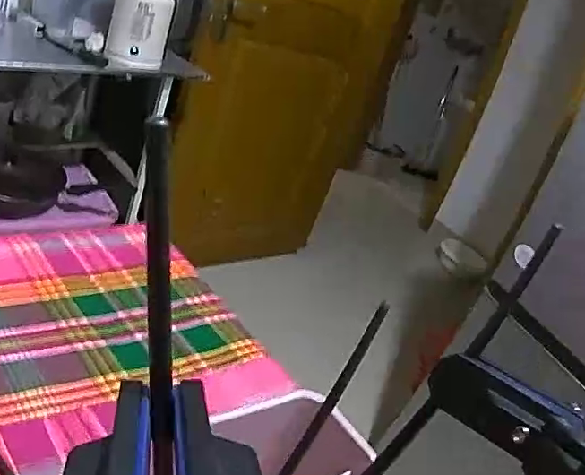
[request] Estimate depth: the point at (470, 452).
a. 0.17 m b. 0.33 m c. 1.20 m d. 0.63 m
[reply] c
[request] What is the distance between the camera and the white kettle seen at (145, 23)?
a. 0.55 m b. 0.38 m c. 1.17 m d. 0.80 m
[reply] c
[request] how about the point at (534, 70), is it farther than 1.2 m from the camera
a. No b. Yes
[reply] b
[request] By what amount is the point at (429, 292) deeper than the point at (40, 12)?
a. 1.23 m b. 1.73 m
[reply] a
